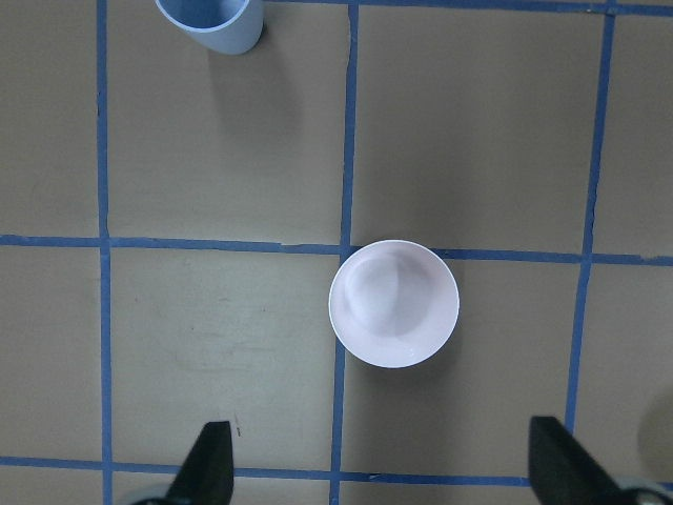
Prompt: How far from the camera would you say the surface at 621,443 is? Measure in cm. Use a full sentence.
Response: The z-distance from the camera to the surface at 621,443 is 50.3 centimeters.

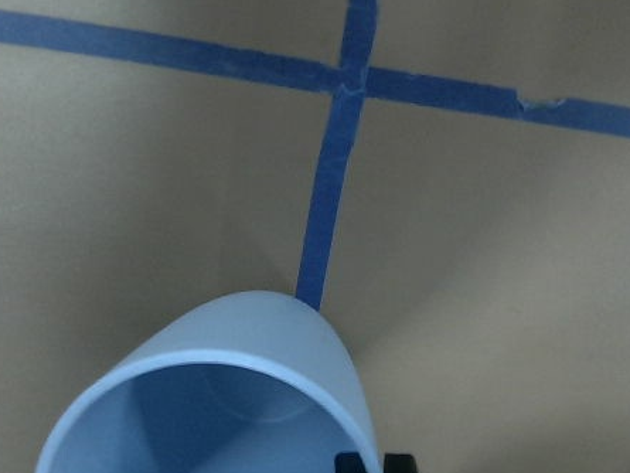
Prompt: How far from the camera would you say the surface at 358,115 is? Measure in cm. Use a full sentence.
Response: The z-distance from the camera to the surface at 358,115 is 21.6 centimeters.

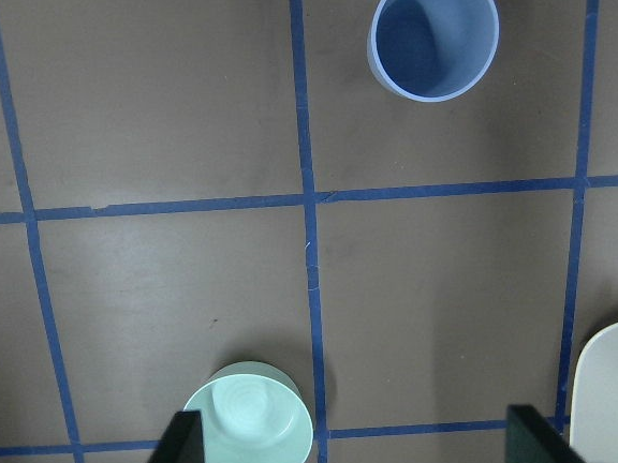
Prompt: How far from the camera would you say the surface at 467,378 is? Measure in cm. Use a full sentence.
Response: The z-distance from the camera to the surface at 467,378 is 47.5 centimeters.

